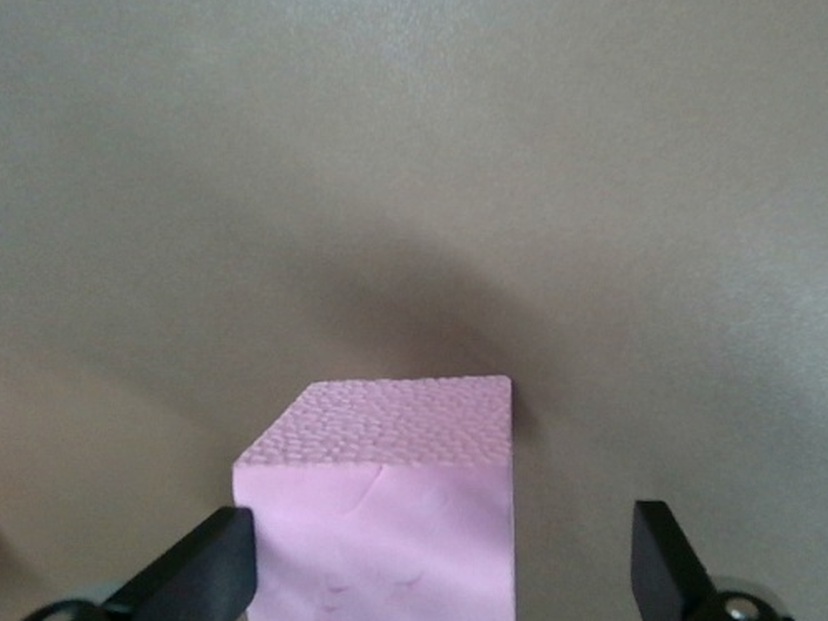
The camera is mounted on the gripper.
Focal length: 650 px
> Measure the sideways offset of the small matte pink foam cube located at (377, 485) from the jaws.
1.2 cm left, roughly.
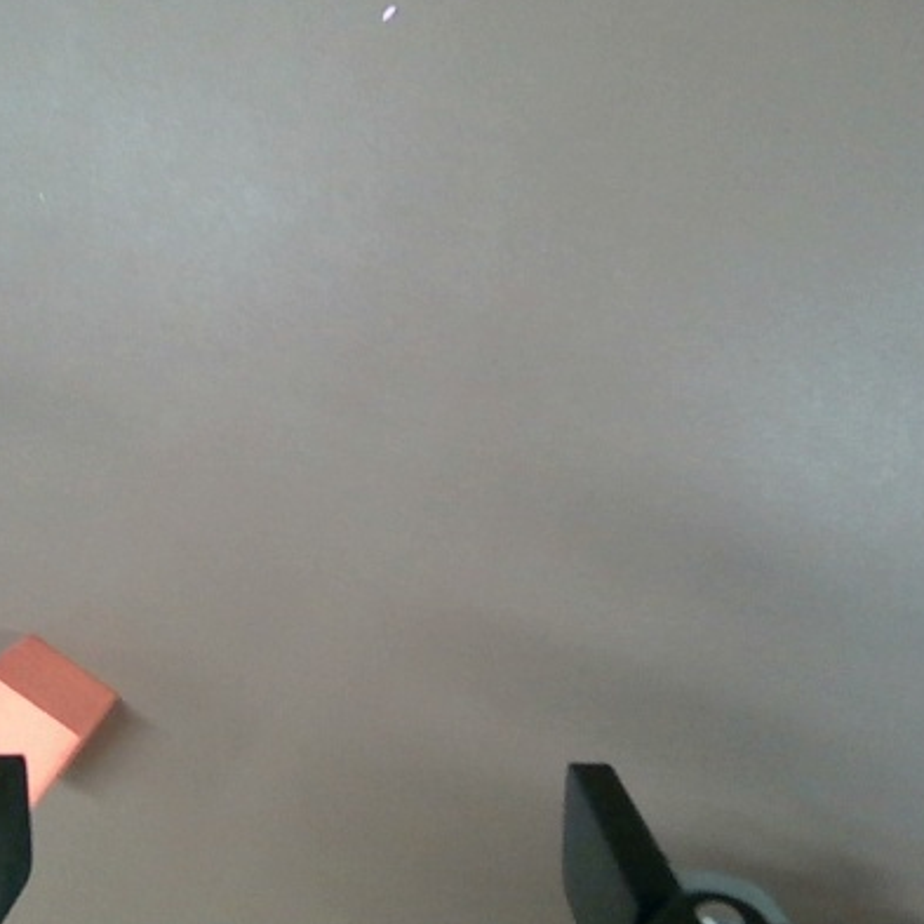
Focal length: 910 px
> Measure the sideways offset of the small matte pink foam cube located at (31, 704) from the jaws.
16.0 cm left, roughly.
